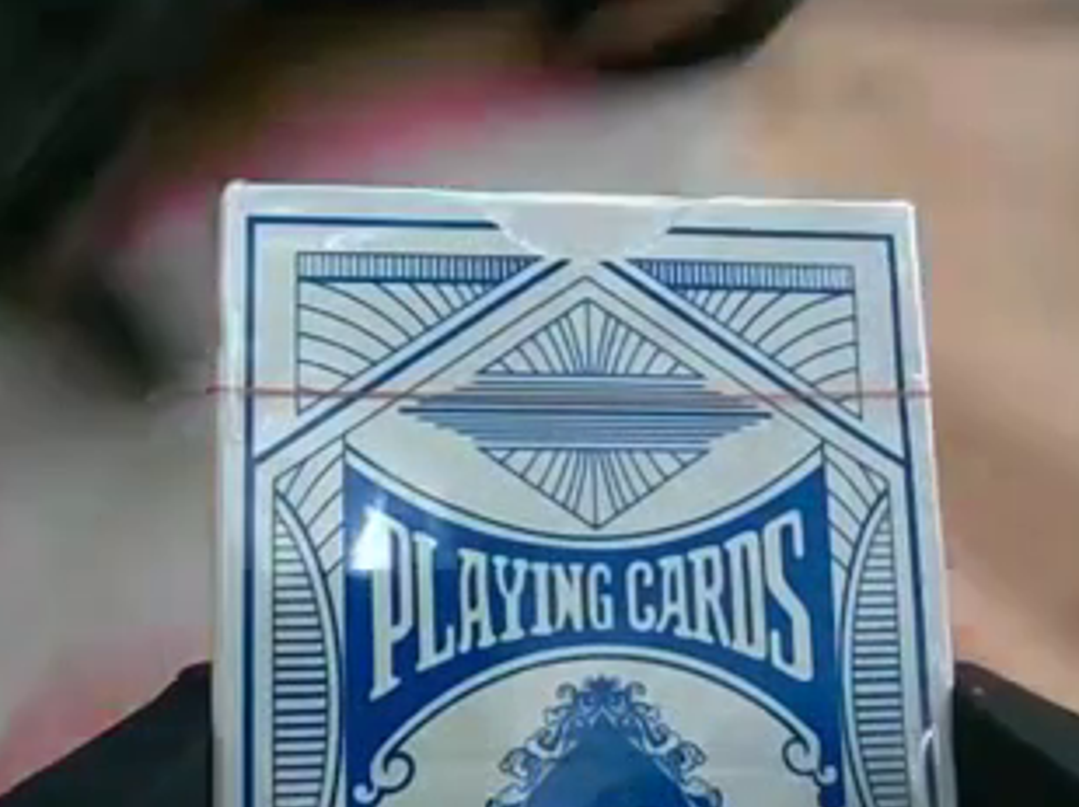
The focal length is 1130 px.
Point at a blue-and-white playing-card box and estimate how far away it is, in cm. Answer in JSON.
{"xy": [574, 637], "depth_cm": 9.2}
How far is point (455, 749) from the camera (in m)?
0.089
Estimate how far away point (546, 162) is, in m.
0.331
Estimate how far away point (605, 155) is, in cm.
33.0
